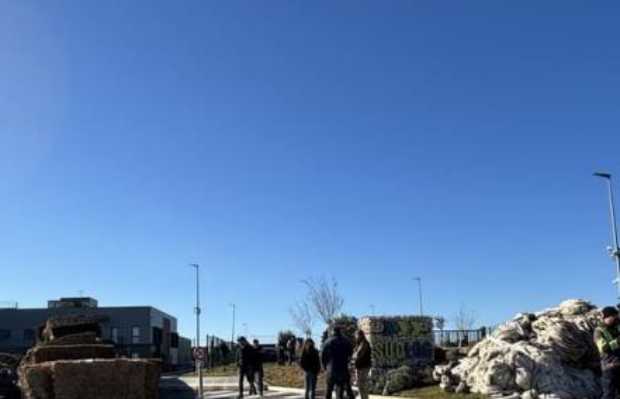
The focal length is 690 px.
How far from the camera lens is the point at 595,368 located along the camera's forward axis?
61.8 ft

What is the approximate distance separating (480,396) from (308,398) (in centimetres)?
433

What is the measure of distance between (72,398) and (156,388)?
343cm

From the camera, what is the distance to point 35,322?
78.1 metres

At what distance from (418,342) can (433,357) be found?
30.4 inches

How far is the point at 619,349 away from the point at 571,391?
278 inches

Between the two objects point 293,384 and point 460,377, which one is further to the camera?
point 293,384

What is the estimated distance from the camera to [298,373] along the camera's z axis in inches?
1144

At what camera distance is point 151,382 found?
69.6ft

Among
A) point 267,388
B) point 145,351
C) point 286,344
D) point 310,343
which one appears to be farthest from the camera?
point 145,351

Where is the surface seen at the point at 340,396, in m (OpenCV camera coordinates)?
(0.68, 4.37, 15.02)

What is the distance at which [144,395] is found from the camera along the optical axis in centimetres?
2044

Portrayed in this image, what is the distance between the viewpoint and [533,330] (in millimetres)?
20362

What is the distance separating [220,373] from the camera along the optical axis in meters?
38.9

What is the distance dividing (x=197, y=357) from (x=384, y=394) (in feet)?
22.9

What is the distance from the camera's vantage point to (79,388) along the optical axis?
19056 millimetres

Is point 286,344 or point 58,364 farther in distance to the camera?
point 286,344

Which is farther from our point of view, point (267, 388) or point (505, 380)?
point (267, 388)

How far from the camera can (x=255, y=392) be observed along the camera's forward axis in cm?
2287

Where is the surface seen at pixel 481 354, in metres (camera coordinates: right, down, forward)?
(4.83, 4.38, 19.25)

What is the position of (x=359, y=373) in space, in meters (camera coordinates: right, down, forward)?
(1.13, 3.99, 15.64)

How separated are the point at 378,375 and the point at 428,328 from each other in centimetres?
247

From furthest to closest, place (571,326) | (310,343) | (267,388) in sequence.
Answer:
1. (267,388)
2. (571,326)
3. (310,343)
